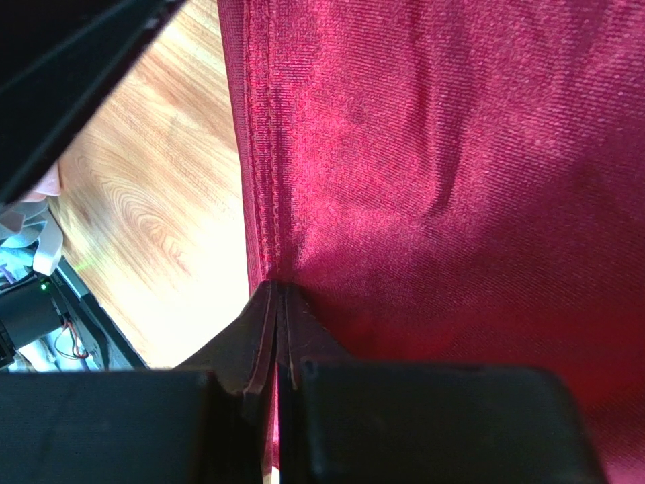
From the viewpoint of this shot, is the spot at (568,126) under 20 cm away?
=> Yep
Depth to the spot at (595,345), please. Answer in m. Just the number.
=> 0.09
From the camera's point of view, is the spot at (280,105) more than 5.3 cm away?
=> Yep
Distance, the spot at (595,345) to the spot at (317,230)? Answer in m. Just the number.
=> 0.07
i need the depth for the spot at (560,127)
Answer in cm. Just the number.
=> 8
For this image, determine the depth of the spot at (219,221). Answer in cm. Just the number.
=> 17
